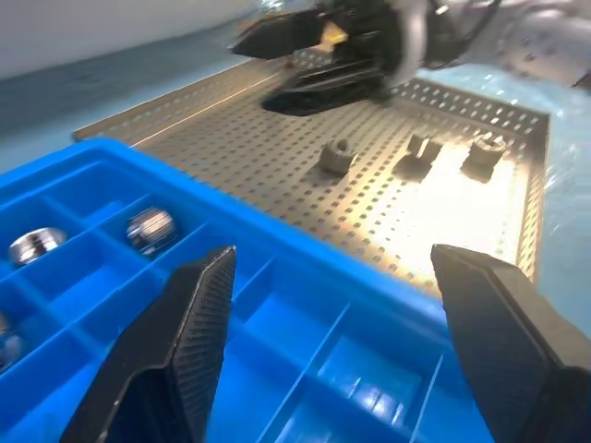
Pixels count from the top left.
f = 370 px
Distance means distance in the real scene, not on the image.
### What's the as-the-crow-flies distance from pixel (575, 262) to pixel (415, 366)? Roughly is fine.
193 millimeters.

### Please determine how far apart pixel (341, 313) and pixel (385, 290) are. Roughly is fine.
29 millimeters.

### If I drew a straight line from pixel (305, 146) to pixel (367, 193), how long would it be? Roughly is fine.
107 millimeters.

### Can you tell how much farther the camera is from pixel (575, 262) than from pixel (547, 360)? Roughly is fine.
235 millimeters.

### What's the z-distance of pixel (305, 146) from the camera? Roughly is fine.
427 millimeters.

### Estimate how far from the lens pixel (367, 193) is. Roughly is fine.
363 millimeters.

